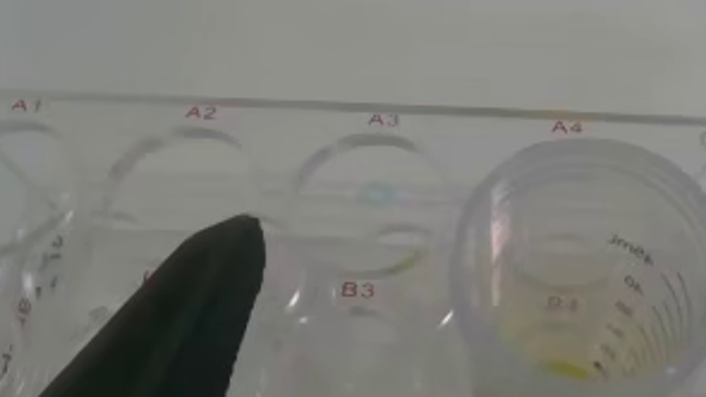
(1) what is distance of the surface at x=17, y=288 to the camera
No need to be exact. Say it as you would aloud.
Solution: twenty-three centimetres
(2) what is distance of the surface at x=374, y=300 to the camera
No need to be exact. Say it as you would aloud.
Solution: twenty centimetres
(3) what is distance of the surface at x=695, y=49 to the camera
No need to be exact. Say it as you would aloud.
Solution: twenty-four centimetres
(4) what is distance of the surface at x=376, y=51 to the camera
No need to be exact. Say it as you would aloud.
Solution: twenty-six centimetres
(5) what is distance of the surface at x=37, y=245 to the camera
No need to be exact. Say it as you would aloud.
Solution: twenty-three centimetres
(6) what is distance of the surface at x=32, y=350 to the camera
No need to be exact. Say it as you would aloud.
Solution: twenty-two centimetres
(7) How far back from the lens is the surface at x=46, y=51? No need to be exact. Say it as you would aloud.
Solution: twenty-eight centimetres
